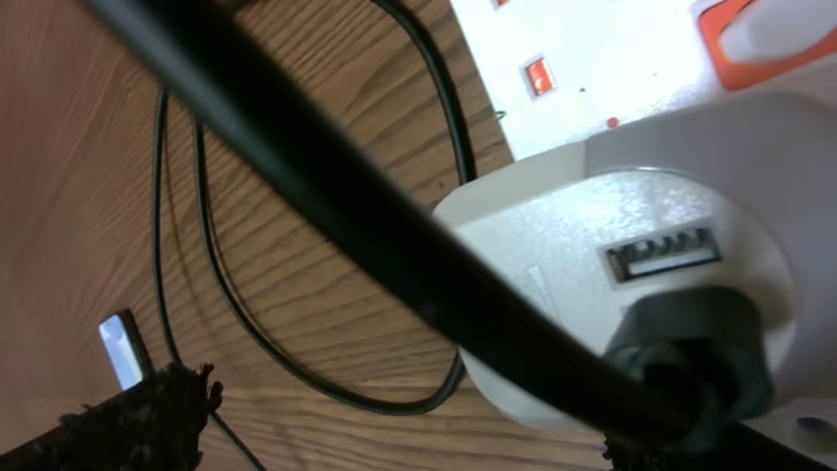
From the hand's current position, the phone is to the left.
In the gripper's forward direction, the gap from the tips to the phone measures 22cm.
